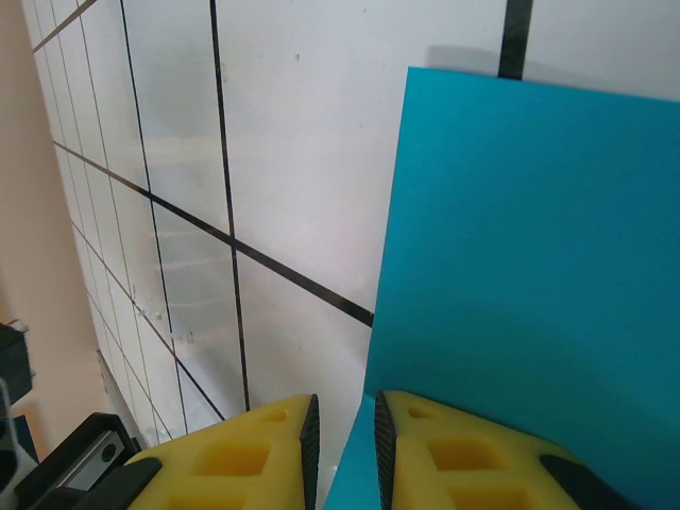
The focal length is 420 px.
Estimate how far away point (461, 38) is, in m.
0.065
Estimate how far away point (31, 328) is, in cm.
59.4
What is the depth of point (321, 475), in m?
0.136
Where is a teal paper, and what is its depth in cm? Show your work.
Pixel: (527, 310)
Edges: (524, 429), (571, 89)
Apparent size = √((571 - 524)² + (429 - 89)²) = 343 px
Real size ≈ 5.2 cm
Depth = focal length · real size / apparent size = 420 · 5.2 / 343 = 6.4 cm
